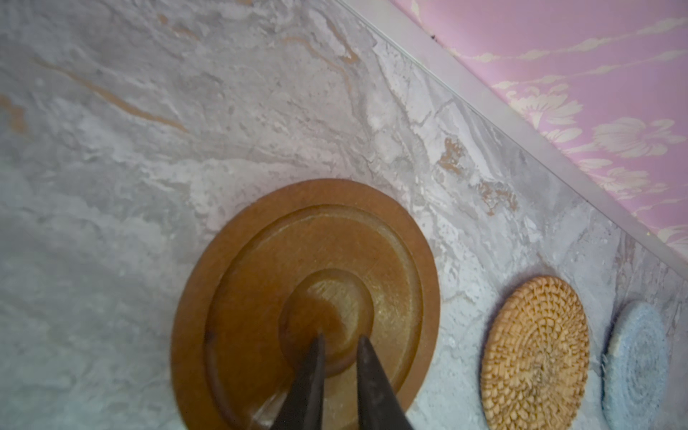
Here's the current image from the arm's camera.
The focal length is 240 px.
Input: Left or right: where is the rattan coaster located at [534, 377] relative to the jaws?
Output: right
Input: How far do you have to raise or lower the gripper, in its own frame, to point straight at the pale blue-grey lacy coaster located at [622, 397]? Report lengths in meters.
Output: 0.125 down
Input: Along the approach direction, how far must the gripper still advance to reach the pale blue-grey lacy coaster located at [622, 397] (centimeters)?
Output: 4.6
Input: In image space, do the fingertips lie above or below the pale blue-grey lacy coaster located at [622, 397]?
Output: above
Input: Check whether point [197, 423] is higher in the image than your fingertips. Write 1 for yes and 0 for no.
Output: 0
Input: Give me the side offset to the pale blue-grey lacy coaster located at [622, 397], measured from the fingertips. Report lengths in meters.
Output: 0.227 right
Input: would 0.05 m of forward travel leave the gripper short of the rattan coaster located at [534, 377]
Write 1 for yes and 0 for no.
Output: 0
